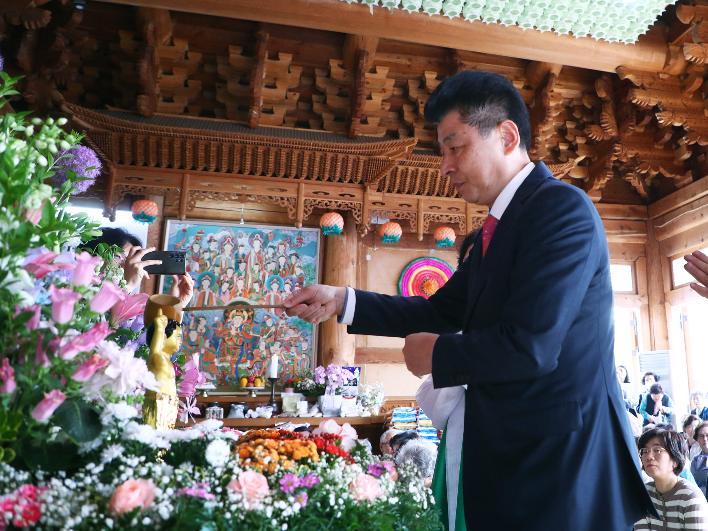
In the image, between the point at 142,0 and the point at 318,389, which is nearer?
the point at 142,0

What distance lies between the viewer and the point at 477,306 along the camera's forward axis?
106 centimetres

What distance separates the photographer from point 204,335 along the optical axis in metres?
5.68

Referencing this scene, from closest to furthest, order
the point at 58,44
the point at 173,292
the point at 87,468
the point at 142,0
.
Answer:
1. the point at 87,468
2. the point at 173,292
3. the point at 142,0
4. the point at 58,44

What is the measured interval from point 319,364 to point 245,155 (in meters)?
2.22

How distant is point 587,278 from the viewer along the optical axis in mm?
965

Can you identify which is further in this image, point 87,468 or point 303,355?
point 303,355

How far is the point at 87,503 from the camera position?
632mm

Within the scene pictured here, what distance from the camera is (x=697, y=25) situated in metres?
4.54

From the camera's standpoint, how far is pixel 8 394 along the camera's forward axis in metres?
0.64

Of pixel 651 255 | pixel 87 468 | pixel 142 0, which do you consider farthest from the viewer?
pixel 651 255

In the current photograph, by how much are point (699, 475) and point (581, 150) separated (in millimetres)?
3589

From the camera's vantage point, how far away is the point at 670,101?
206 inches

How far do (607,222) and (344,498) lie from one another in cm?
696

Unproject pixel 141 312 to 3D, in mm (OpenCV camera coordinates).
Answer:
(-395, 88, 1043)

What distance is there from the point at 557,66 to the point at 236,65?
304cm

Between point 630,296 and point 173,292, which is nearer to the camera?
point 173,292

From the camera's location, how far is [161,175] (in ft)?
17.4

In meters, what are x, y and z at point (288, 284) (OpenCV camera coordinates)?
(-0.70, 0.20, 5.94)

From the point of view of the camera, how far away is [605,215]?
6.87m

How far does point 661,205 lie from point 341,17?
15.6ft

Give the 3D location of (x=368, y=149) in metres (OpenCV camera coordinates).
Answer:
(0.14, -1.09, 5.26)

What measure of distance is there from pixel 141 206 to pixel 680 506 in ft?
15.1
